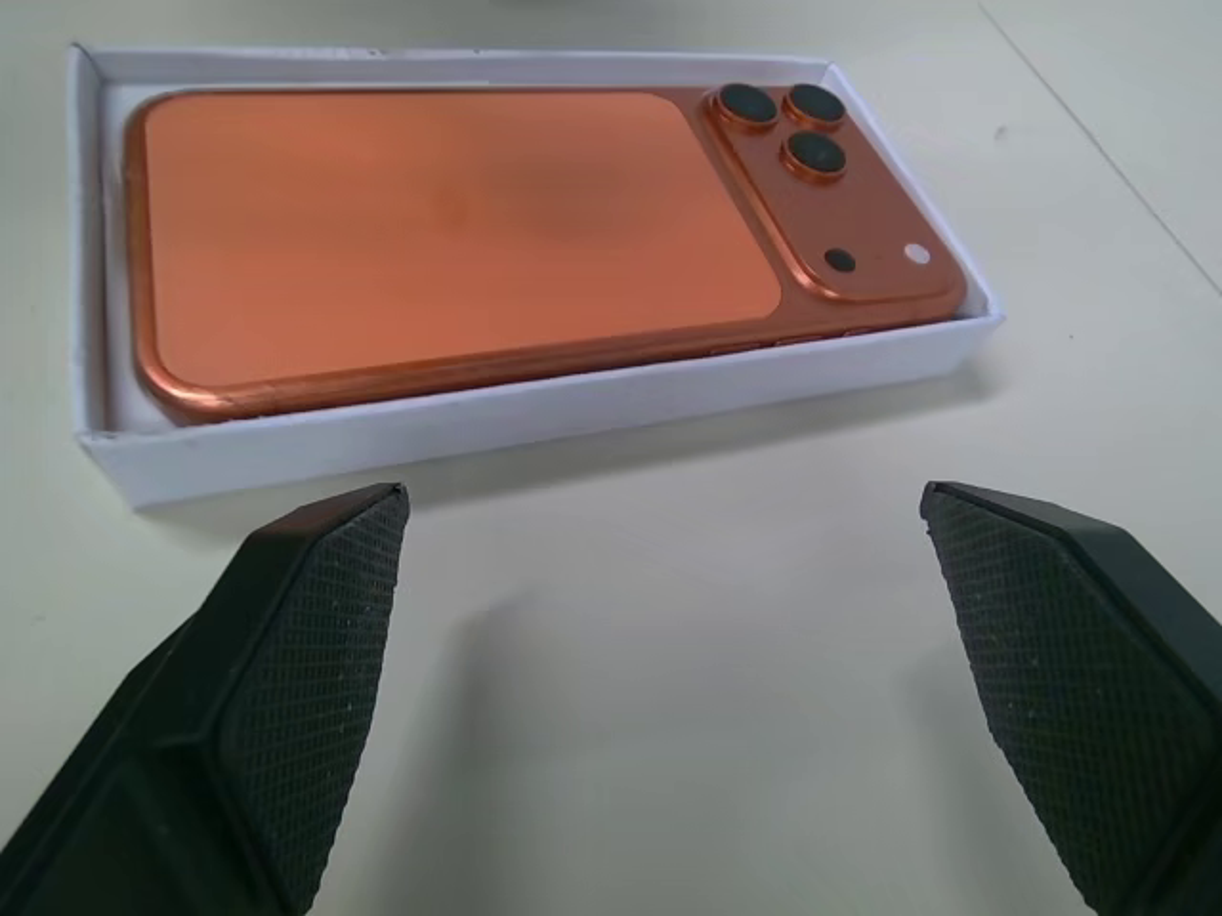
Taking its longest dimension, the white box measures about 7.1 inches.
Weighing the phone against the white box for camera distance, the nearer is the white box.
